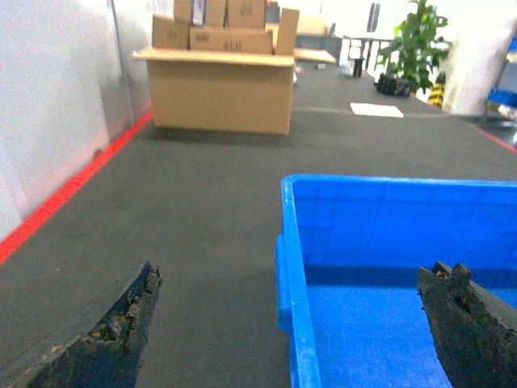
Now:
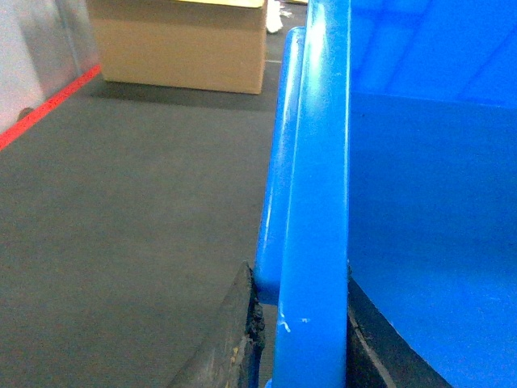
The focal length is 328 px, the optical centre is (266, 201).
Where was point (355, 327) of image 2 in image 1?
on the gripper
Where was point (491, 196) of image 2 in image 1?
out of view
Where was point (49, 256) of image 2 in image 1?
[149, 257]
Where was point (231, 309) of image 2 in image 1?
on the gripper
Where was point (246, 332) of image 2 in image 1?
on the gripper
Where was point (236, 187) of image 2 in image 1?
hidden
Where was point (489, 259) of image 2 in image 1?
out of view
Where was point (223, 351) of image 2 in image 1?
on the gripper
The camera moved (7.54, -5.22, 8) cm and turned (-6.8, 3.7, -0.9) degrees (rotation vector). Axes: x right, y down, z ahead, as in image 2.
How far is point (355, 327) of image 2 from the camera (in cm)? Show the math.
Match in image 1: it moves with the camera, so can't triangulate
Depth by eye ≈ 7.8 cm
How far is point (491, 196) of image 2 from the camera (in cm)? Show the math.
Match in image 1: out of view, so can't triangulate
Depth by eye ≈ 27.2 cm
